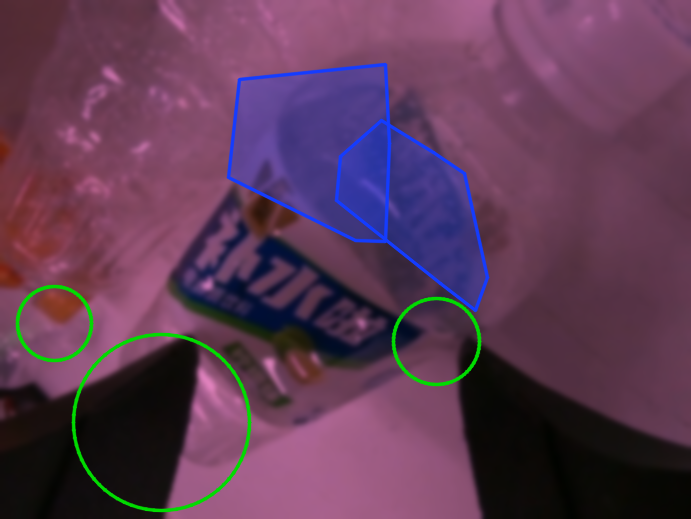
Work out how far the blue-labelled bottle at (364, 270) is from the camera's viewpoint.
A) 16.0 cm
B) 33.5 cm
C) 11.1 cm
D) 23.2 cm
C
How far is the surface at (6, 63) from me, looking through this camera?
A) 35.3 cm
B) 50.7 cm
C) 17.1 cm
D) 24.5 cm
C
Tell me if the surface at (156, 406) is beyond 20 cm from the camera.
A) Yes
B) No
B
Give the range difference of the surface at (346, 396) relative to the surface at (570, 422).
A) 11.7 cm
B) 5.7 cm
B
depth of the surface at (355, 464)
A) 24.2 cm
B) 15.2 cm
A
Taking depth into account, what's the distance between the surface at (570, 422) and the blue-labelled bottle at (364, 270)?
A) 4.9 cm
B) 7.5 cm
A
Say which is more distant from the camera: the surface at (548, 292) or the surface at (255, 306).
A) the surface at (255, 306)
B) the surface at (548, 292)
B
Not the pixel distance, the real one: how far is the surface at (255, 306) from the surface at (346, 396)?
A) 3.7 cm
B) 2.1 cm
A
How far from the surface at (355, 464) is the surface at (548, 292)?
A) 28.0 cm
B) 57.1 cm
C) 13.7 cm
C
